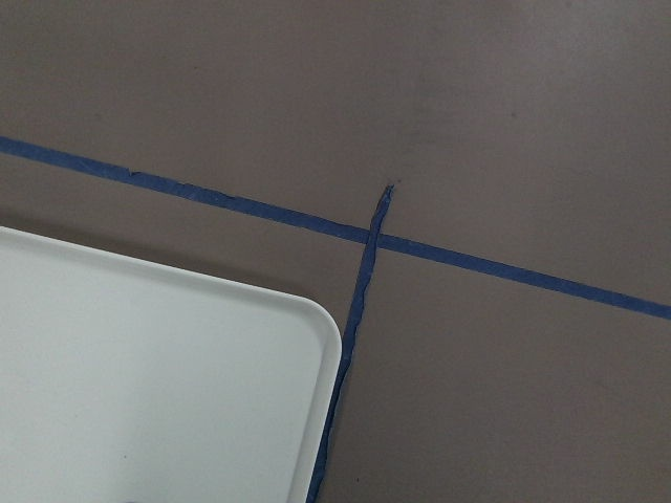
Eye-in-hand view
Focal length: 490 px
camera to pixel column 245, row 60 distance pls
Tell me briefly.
Roughly 12.9 in from the viewpoint.
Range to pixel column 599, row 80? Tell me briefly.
I'd say 14.1 in.
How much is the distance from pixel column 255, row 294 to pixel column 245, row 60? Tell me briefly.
6.2 in
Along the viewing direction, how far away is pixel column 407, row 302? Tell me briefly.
Roughly 13.4 in.
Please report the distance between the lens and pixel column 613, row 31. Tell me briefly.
Approximately 14.2 in.
